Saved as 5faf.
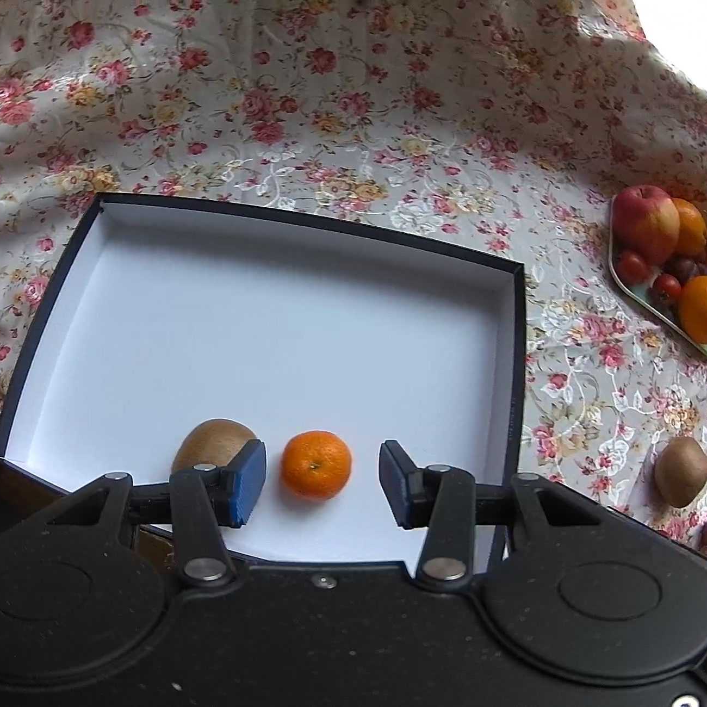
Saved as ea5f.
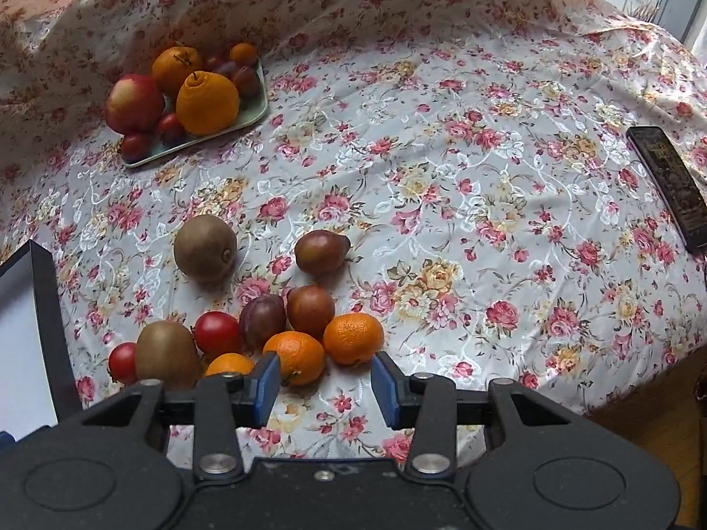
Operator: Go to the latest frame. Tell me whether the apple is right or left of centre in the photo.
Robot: left
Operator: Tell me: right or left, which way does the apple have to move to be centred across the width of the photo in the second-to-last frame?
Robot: left
